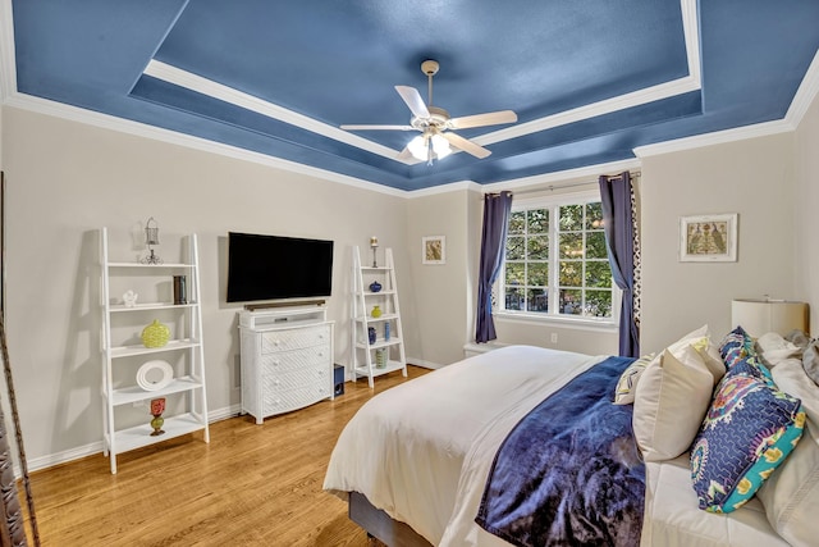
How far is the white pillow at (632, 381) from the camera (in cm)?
178.3
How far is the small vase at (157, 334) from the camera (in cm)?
280.5
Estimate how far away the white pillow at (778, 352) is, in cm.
175.8
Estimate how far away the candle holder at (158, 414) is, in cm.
278.1
